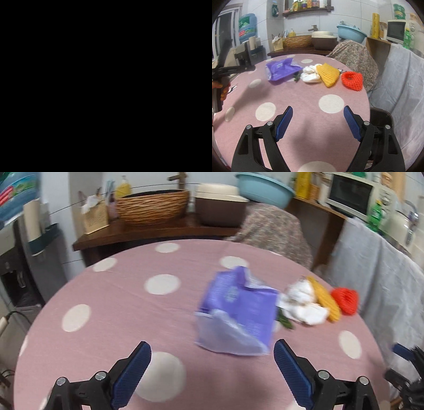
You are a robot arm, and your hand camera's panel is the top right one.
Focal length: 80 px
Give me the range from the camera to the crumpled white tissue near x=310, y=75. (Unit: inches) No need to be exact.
Maybe 11 inches.
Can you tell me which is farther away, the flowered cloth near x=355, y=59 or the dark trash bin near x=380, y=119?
The flowered cloth lies farther out.
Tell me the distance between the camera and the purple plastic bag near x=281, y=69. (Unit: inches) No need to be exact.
13 inches from the camera.
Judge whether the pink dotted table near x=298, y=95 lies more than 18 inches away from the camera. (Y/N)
N
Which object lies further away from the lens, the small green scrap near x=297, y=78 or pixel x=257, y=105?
That would be the small green scrap near x=297, y=78.
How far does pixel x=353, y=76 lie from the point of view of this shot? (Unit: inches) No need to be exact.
Roughly 10 inches.
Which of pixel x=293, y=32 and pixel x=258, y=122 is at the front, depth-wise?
Pixel x=258, y=122 is closest.
